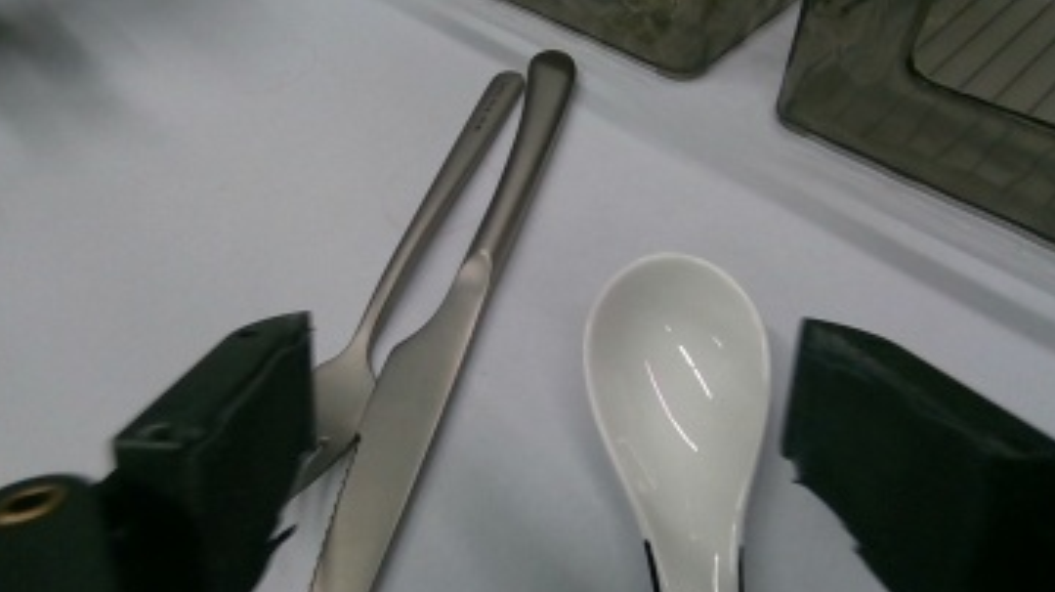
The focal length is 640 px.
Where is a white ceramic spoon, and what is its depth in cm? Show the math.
Position in the image: (678, 361)
Endpoints: (611, 454), (757, 454)
Span in the image = 757 - 611 = 146 px
True span: about 3.1 cm
Distance from the camera = focal length * true span / span in the image = 640 * 3.1 / 146 = 13.6 cm
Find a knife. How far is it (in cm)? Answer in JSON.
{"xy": [420, 373], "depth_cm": 16.8}
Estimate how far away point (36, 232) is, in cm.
23.1
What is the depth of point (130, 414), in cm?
17.6
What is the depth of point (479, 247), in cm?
19.1
